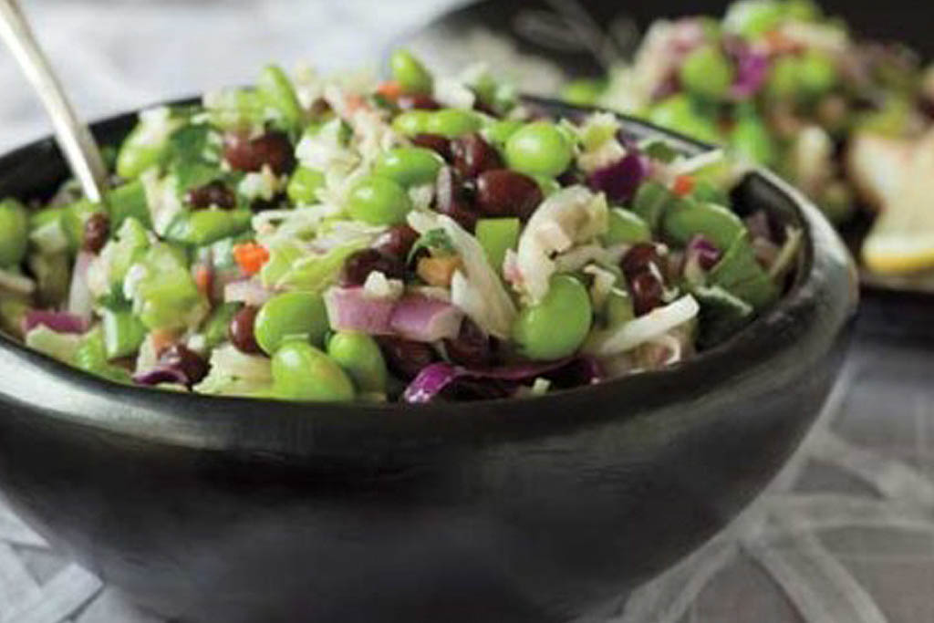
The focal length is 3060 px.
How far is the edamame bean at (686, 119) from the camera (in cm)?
98.5
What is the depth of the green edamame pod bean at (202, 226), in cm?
71.6
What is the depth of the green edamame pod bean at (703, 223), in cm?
73.9
